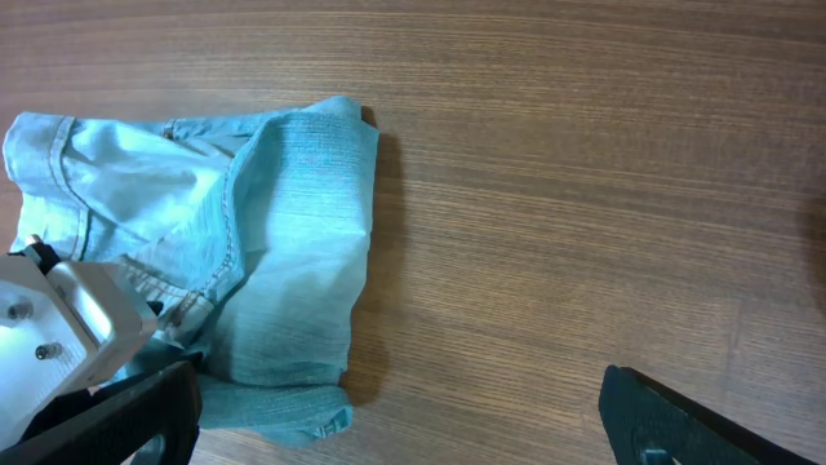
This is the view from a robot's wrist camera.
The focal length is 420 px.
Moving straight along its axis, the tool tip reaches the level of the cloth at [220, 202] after 209 mm.
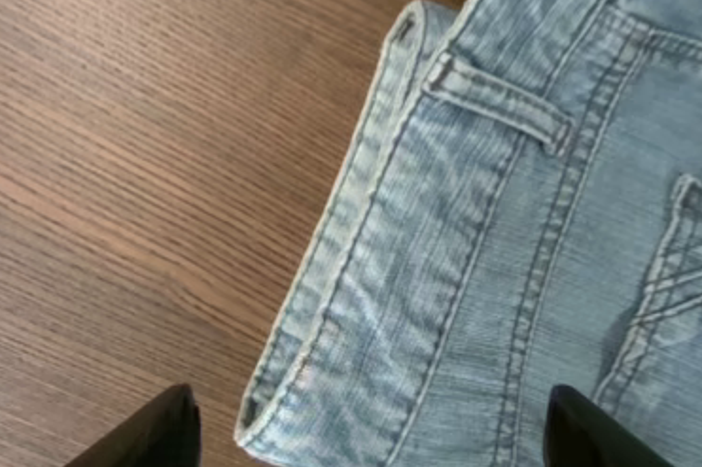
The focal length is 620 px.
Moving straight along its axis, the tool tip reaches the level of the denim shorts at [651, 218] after 112 mm.
